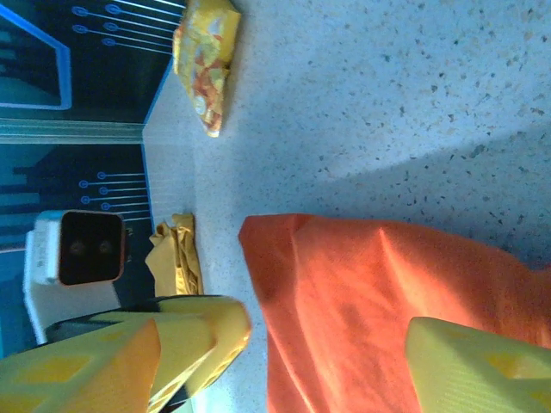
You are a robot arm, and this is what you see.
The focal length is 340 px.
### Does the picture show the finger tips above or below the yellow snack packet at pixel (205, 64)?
below

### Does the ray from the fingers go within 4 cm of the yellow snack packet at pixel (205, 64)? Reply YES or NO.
NO

